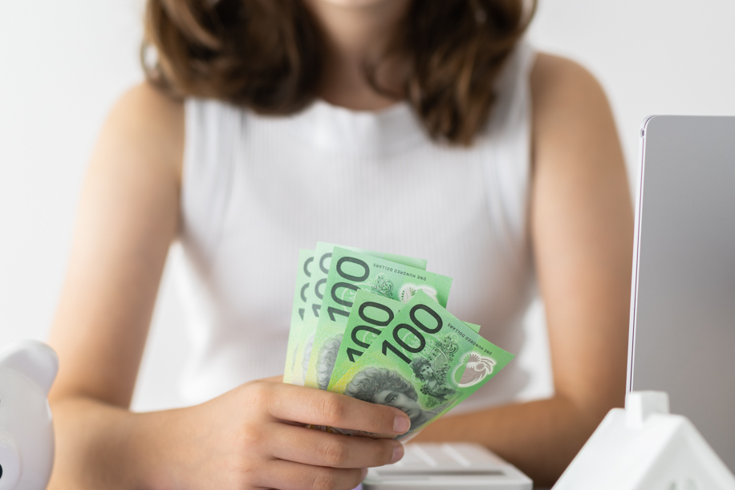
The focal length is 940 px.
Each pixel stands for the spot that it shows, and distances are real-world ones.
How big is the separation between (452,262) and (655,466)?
1.02 metres

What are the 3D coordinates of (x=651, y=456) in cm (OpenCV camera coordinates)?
(16, 12, 53)

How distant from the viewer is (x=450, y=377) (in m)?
0.72

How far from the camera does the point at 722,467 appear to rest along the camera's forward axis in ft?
1.78

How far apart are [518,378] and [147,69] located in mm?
843

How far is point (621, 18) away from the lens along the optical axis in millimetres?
2639

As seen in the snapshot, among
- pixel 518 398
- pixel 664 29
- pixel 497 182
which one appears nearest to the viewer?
pixel 497 182

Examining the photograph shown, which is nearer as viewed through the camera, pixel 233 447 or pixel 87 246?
pixel 233 447

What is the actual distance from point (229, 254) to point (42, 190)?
122cm

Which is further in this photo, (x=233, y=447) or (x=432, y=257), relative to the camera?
(x=432, y=257)

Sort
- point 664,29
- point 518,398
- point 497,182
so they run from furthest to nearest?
point 664,29
point 518,398
point 497,182

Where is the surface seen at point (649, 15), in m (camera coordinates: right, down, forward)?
(0.78, -0.63, 2.63)

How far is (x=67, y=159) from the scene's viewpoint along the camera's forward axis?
8.43 ft

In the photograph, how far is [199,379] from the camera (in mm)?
1605

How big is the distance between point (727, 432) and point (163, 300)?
211cm

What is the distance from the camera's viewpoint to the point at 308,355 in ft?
2.52

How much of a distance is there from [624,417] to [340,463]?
0.24 metres

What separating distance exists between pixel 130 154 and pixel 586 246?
722 millimetres

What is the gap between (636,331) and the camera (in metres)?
0.67

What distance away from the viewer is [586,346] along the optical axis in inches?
52.7

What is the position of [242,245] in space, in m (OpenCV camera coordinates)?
(-0.20, 0.00, 1.54)

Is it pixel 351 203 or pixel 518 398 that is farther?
pixel 518 398

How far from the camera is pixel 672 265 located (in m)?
0.68
